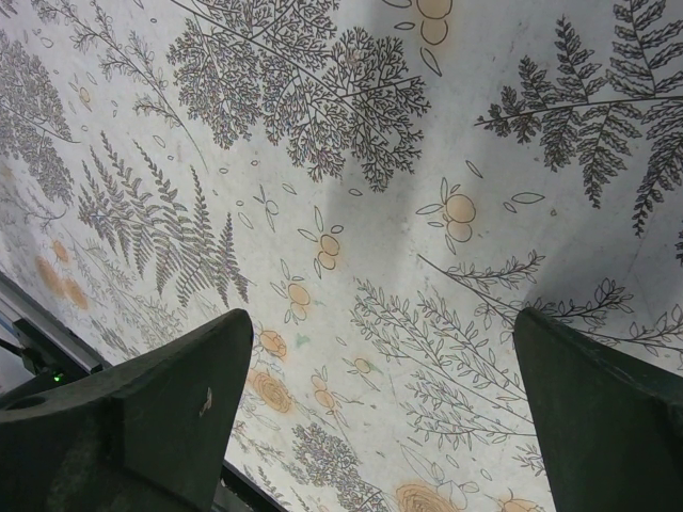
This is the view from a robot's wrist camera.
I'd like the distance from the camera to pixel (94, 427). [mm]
73
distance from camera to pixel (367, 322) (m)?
0.193
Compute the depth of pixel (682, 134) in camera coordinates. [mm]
100
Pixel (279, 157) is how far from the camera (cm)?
18.4
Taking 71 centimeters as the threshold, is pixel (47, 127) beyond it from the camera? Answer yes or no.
no
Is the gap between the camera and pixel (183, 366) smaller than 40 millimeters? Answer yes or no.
no
